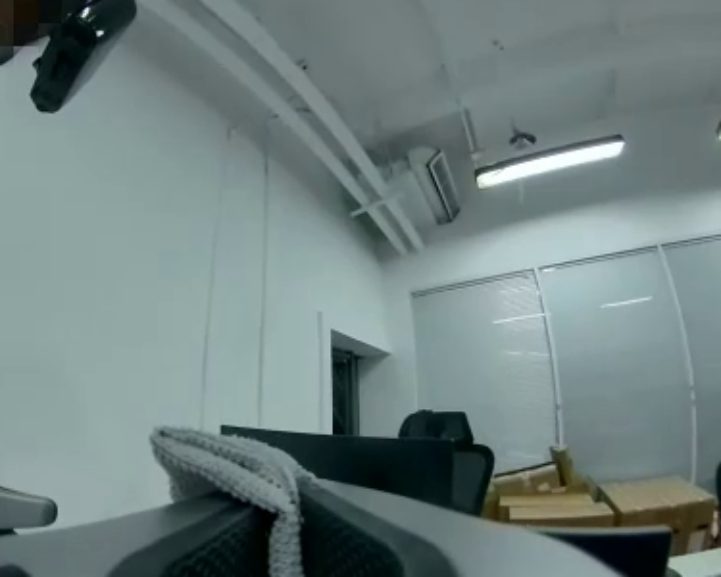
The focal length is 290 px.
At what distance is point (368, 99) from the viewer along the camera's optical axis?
7.368 ft

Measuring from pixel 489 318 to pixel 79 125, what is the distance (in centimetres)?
298.9

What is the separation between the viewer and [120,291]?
0.750 metres

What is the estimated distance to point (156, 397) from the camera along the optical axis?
76.7cm

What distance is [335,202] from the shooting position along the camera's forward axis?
251.7cm

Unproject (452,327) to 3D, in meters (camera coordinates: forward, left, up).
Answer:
(2.715, -0.859, -0.347)

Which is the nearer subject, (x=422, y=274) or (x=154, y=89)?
(x=154, y=89)

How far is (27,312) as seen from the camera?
0.471 meters

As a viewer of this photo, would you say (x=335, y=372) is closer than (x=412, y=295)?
Yes

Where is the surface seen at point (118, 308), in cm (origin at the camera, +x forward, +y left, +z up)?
(73.0, 77.2, -3.9)

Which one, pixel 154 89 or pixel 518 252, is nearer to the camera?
pixel 154 89

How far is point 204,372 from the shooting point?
3.189ft

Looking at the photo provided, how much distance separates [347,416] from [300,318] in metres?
1.351

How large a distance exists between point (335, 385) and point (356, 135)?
2.216 meters

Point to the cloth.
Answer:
(285,556)

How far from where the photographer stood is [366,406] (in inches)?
107.89

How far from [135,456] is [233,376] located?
0.515 meters

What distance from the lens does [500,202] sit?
2882 mm
